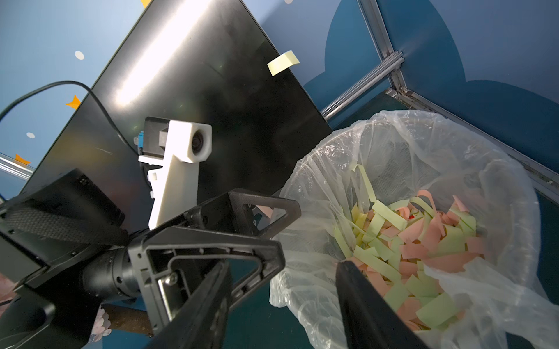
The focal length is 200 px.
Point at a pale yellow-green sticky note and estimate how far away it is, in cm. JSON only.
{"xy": [286, 60], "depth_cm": 29.1}
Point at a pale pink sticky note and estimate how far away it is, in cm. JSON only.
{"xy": [410, 250], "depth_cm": 29.9}
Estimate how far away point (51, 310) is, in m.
0.151
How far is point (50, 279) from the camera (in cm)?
15.3
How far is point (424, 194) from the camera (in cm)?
30.6
